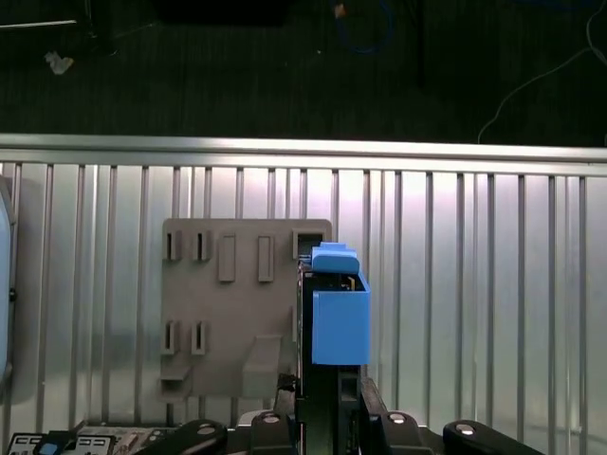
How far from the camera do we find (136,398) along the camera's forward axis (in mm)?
457

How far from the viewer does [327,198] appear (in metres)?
0.467

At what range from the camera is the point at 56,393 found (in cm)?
45.6

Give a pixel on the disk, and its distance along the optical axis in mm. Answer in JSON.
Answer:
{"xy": [340, 323], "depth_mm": 125}

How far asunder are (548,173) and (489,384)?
0.277m

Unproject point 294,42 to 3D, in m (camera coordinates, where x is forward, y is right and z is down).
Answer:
(1.288, -0.033, -0.657)

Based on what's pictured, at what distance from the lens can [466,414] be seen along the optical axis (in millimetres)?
467

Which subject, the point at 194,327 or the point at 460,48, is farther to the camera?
the point at 460,48

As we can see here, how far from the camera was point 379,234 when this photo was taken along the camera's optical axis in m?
0.469

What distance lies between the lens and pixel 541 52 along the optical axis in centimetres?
131.2

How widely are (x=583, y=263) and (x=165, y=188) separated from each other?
0.536 m

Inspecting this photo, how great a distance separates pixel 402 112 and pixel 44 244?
114.6cm

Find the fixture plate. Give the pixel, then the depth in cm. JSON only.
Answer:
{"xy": [229, 314], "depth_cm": 45.2}

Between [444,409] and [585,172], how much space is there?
1.146 feet

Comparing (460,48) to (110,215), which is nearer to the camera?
(110,215)

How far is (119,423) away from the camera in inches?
17.93

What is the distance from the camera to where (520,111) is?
130.0 centimetres

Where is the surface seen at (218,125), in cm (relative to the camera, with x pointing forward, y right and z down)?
(127.8, -29.1, -36.5)

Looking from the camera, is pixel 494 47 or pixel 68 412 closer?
pixel 68 412
